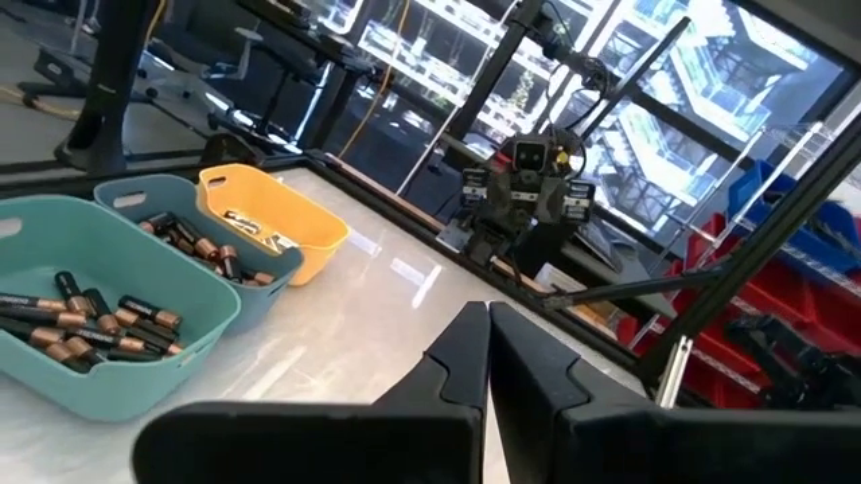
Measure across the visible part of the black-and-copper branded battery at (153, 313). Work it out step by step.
Real size ≈ 4.7 cm
Edge pixels: (119, 299), (179, 324)
Apparent size = sqrt((179 - 119)^2 + (324 - 299)^2) = 65 px
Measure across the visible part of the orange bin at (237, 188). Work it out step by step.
Real size ≈ 16.4 cm
Edge pixels: (207, 168), (328, 260)
Apparent size = sqrt((328 - 207)^2 + (260 - 168)^2) = 152 px
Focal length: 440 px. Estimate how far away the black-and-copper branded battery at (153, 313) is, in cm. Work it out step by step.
Distance from the camera = focal length * real size / apparent size = 440 * 4.7 / 65 = 31.8 cm
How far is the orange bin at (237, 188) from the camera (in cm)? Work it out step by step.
Distance from the camera = focal length * real size / apparent size = 440 * 16.4 / 152 = 47.5 cm
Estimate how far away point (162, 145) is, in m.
2.516
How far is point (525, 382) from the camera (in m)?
0.070
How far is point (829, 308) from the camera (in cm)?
202.7
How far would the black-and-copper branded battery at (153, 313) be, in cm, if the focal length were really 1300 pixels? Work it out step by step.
Distance from the camera = focal length * real size / apparent size = 1300 * 4.7 / 65 = 94.0 cm
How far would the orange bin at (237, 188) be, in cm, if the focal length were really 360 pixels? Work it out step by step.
Distance from the camera = focal length * real size / apparent size = 360 * 16.4 / 152 = 38.8 cm
